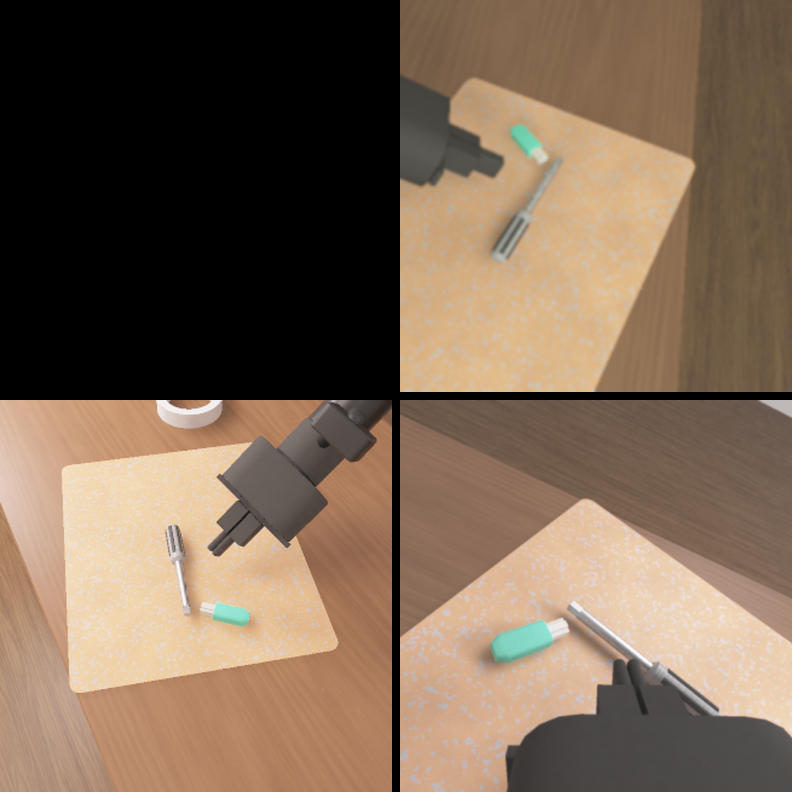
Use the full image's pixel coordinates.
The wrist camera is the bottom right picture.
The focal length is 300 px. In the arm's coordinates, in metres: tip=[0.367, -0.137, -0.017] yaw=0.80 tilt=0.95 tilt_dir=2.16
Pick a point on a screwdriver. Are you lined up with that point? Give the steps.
Screwdriver: at (650, 669)
Where the gripper would land if lowered vertically: (598, 695)
Offset right in the picture ~ 0.034 m
Offset up in the picture ~ 0.018 m
Picture right, in the arm's axes = (cos(yaw), sin(yaw)) = (cos(0.80), sin(0.80)) = (0.697, 0.717)
Picture up, in the arm's axes = (-sin(yaw), cos(yaw)) = (-0.717, 0.697)
Move = offset right * picture right + offset up * picture up = 0.034 * (0.697, 0.717) + 0.018 * (-0.717, 0.697) = (0.011, 0.037) m
Goal = tip + move = (0.367, -0.137) + (0.011, 0.037) = (0.378, -0.100) m
Length of the move = sqrt(0.011**2 + 0.037**2) = 0.039 m
Lined up (within 0.02 m)? 0.039 >= 0.02, so no
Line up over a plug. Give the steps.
Plug: at (527, 640)
Where the gripper would land if lowered vertically: (598, 695)
Offset right in the picture ~ -0.055 m
Offset up in the picture ~ 0.026 m
Picture right, in the arm's axes = (cos(yaw), sin(yaw)) = (cos(0.80), sin(0.80)) = (0.697, 0.717)
Picture up, in the arm's axes = (-sin(yaw), cos(yaw)) = (-0.717, 0.697)
Move = offset right * picture right + offset up * picture up = -0.055 * (0.697, 0.717) + 0.026 * (-0.717, 0.697) = (-0.057, -0.021) m
Goal = tip + move = (0.367, -0.137) + (-0.057, -0.021) = (0.310, -0.158) m
Length of the move = sqrt((-0.057)**2 + (-0.021)**2) = 0.061 m
Lined up before the move (within 0.02 m)? 0.061 >= 0.02, so no
